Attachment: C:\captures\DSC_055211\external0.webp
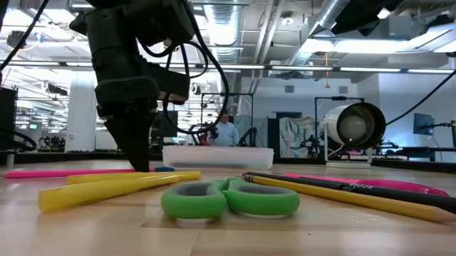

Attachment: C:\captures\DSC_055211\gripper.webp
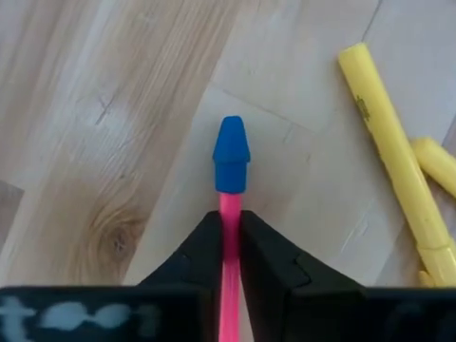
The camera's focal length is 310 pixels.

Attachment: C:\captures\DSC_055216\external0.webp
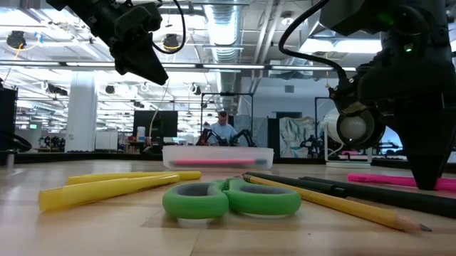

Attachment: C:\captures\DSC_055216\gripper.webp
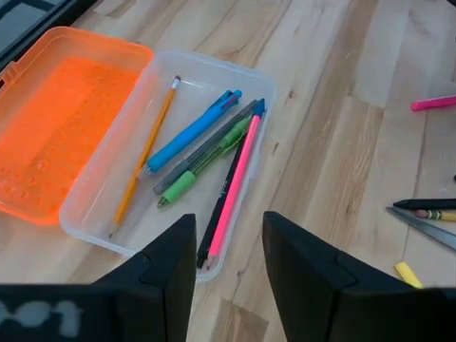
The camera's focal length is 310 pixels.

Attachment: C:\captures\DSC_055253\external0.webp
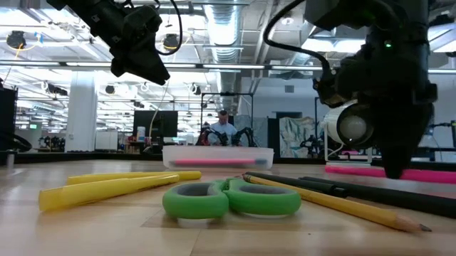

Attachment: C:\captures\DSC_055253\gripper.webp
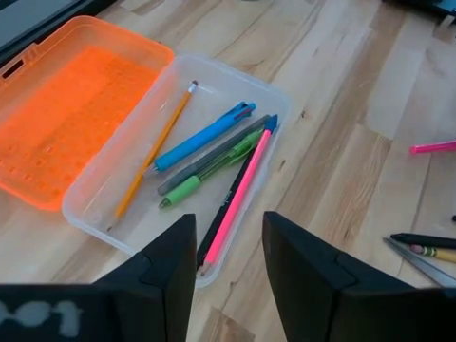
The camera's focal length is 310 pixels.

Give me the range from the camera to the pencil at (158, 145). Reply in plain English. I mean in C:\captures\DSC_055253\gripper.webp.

The distance from the camera to the pencil at (158, 145) comes out to 0.299 meters.

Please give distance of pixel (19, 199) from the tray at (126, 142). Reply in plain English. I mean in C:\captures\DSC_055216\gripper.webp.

The segment joining pixel (19, 199) and the tray at (126, 142) has a length of 0.109 meters.

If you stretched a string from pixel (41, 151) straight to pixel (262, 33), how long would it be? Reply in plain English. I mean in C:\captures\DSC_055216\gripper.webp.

distance from pixel (41, 151) to pixel (262, 33) is roughly 0.303 meters

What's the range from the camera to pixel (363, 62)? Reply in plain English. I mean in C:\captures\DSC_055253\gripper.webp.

Pixel (363, 62) sits 0.428 meters from the camera.

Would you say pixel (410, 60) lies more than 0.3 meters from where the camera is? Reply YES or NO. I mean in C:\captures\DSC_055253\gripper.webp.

YES

